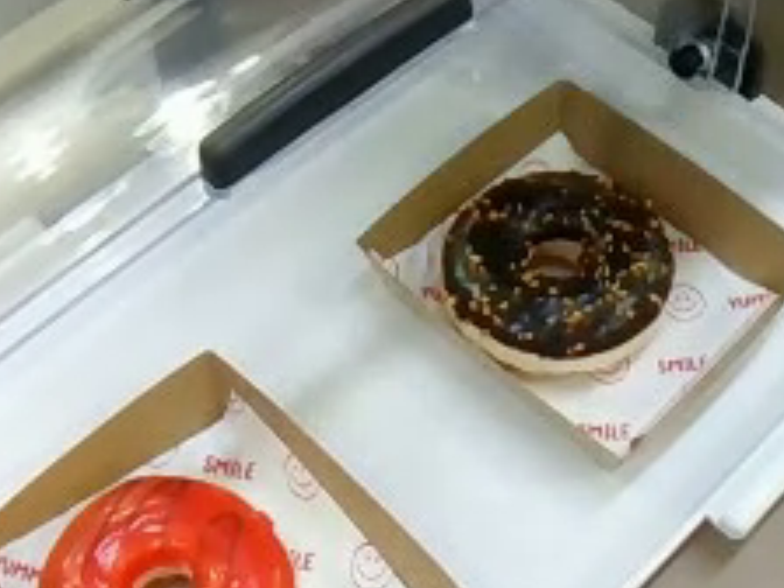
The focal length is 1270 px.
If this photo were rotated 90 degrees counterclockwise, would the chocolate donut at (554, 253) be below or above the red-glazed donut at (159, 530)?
Above.

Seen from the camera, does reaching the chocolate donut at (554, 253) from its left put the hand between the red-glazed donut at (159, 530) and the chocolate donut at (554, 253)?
Yes.

